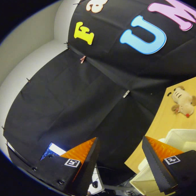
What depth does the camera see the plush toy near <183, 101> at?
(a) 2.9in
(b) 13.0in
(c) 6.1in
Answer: (b)
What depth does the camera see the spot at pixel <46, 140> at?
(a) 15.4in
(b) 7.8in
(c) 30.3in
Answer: (c)
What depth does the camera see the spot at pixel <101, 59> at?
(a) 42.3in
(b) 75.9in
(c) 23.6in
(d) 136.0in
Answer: (a)
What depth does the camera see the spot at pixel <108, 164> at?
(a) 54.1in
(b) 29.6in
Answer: (b)
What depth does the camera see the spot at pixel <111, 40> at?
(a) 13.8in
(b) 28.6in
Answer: (b)
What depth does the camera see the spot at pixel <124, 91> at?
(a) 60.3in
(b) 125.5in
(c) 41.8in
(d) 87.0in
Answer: (c)
